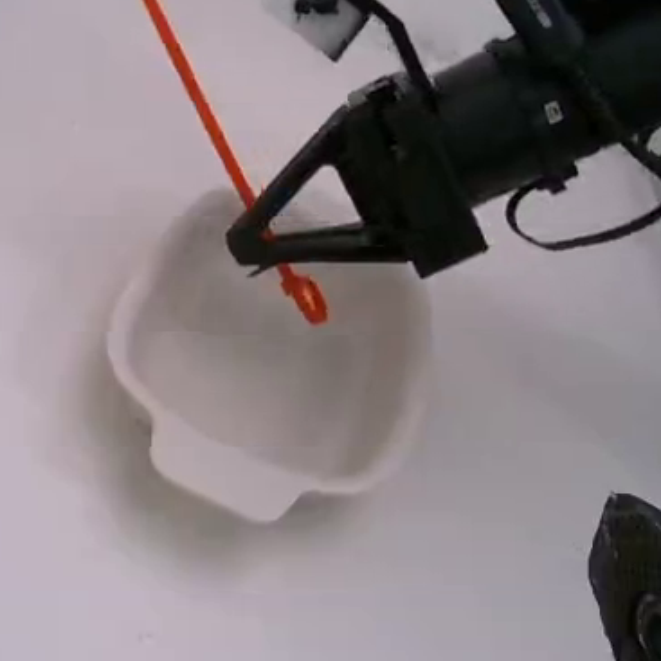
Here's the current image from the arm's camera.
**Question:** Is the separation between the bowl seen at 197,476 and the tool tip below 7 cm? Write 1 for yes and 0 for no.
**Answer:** 0

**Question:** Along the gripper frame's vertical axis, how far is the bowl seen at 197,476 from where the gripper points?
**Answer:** down by 10.8 cm

